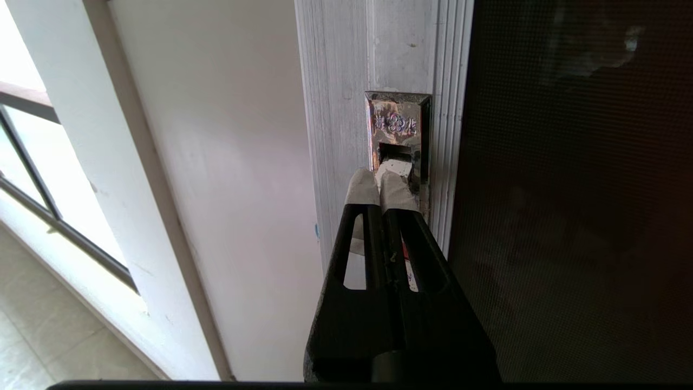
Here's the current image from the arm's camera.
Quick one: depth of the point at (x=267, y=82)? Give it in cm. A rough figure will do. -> 46 centimetres, roughly.
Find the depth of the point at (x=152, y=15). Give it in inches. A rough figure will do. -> Estimated at 21 inches.
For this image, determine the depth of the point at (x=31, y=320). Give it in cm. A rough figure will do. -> 203 centimetres, roughly.
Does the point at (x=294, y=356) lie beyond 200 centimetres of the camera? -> No
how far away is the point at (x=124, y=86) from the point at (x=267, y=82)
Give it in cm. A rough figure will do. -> About 39 centimetres apart.
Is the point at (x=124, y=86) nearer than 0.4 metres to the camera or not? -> No
